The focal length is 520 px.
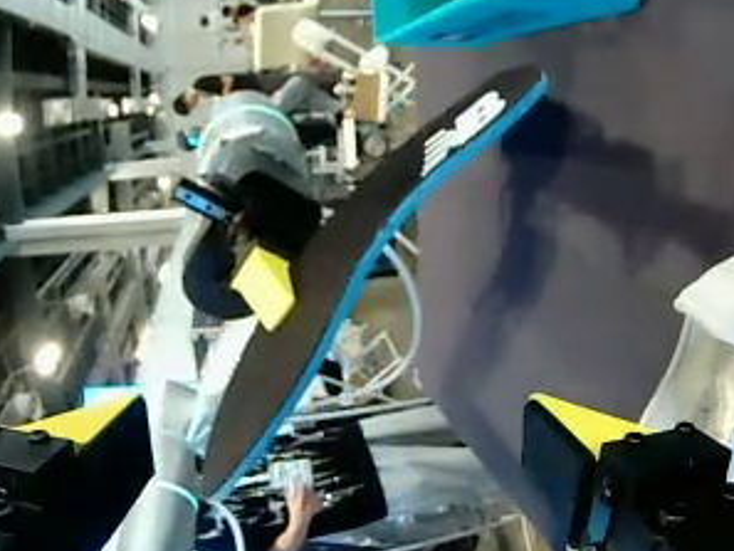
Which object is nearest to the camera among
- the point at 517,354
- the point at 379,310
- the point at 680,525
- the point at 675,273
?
the point at 680,525

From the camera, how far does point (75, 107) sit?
6.571m

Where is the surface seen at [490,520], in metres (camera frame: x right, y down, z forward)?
(0.623, 1.237, 2.361)

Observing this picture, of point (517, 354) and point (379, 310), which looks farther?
point (379, 310)

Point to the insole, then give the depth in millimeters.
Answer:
[352, 248], 222 millimeters

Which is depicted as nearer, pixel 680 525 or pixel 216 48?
pixel 680 525

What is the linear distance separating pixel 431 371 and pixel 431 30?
690 millimetres

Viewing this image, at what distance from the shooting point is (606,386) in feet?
1.640

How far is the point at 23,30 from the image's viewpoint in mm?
5314

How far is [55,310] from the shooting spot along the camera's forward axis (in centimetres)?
630.5

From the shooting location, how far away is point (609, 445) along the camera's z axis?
0.275ft

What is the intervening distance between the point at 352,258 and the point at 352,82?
7.359ft

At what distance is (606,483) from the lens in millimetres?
77

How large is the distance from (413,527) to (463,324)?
1.888m

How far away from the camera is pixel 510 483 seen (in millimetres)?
732

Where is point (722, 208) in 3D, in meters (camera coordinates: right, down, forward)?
(0.275, -0.042, 0.331)

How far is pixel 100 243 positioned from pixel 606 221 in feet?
20.871

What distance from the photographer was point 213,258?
0.348m
